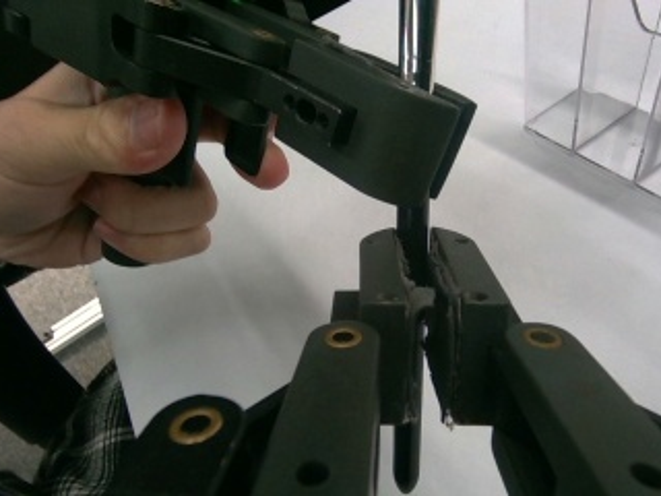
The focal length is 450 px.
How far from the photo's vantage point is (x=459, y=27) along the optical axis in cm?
39.6

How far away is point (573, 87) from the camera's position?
0.231m

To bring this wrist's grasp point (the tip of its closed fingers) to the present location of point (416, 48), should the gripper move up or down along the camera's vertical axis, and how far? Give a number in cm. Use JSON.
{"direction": "up", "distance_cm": 4.5}

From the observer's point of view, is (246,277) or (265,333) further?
(246,277)

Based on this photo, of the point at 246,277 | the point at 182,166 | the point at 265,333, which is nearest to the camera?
the point at 182,166

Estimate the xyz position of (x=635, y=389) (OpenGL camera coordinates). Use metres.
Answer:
(0.126, -0.059, -0.175)

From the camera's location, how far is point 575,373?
0.060 m

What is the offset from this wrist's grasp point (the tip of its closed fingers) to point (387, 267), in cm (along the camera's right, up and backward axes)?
(-0.9, 0.3, 2.9)

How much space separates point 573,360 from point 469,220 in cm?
20.3

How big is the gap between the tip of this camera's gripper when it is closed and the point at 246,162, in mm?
89

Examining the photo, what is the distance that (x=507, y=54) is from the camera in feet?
1.147

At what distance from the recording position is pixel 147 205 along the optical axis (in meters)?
0.178

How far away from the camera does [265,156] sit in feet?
0.574

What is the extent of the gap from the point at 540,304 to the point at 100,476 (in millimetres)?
311

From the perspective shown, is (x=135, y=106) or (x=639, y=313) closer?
(x=135, y=106)

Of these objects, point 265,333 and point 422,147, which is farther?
point 265,333

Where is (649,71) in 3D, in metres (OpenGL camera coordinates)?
(0.143, 0.079, -0.187)

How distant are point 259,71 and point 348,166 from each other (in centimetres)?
3.1

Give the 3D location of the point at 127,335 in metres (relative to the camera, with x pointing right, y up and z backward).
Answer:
(-0.123, -0.054, -0.286)

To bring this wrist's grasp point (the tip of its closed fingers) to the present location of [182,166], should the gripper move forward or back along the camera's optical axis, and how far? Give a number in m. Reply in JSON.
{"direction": "forward", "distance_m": 0.053}

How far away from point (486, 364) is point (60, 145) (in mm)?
138

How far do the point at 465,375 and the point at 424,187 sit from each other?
4.2 cm

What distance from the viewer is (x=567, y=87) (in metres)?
0.235

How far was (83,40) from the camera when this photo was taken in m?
0.123

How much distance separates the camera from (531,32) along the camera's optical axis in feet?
0.771

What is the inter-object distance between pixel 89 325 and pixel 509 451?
1.355 meters

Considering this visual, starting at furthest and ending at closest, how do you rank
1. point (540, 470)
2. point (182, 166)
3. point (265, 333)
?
point (265, 333)
point (182, 166)
point (540, 470)
